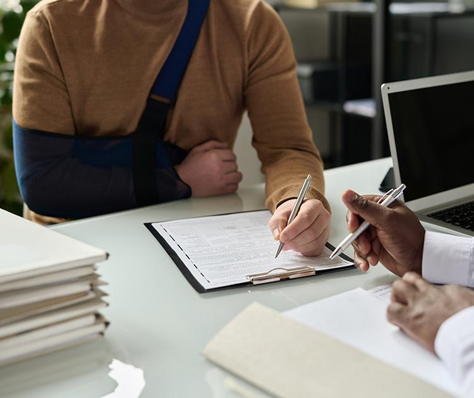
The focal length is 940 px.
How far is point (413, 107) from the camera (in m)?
1.549
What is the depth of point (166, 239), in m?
1.463
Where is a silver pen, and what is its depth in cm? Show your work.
Location: (296, 207)
Opposite edges: (275, 258), (310, 174)
Apparent size = √((310 - 275)² + (258 - 174)²) = 91 px
Real size ≈ 13.7 cm
Depth = focal length × real size / apparent size = 940 × 13.7 / 91 = 141.5 cm
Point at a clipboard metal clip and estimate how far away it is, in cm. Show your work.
Location: (281, 275)
Opposite edges: (247, 278), (315, 270)
Apparent size = √((315 - 247)² + (278 - 270)²) = 68 px
Real size ≈ 9.6 cm
Depth = focal length × real size / apparent size = 940 × 9.6 / 68 = 132.7 cm
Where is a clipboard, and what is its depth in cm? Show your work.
Location: (252, 277)
Opposite edges: (170, 258), (354, 267)
Apparent size = √((354 - 170)² + (267 - 258)²) = 184 px
Real size ≈ 25.8 cm
Depth = focal length × real size / apparent size = 940 × 25.8 / 184 = 131.8 cm
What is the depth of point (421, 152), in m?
1.552
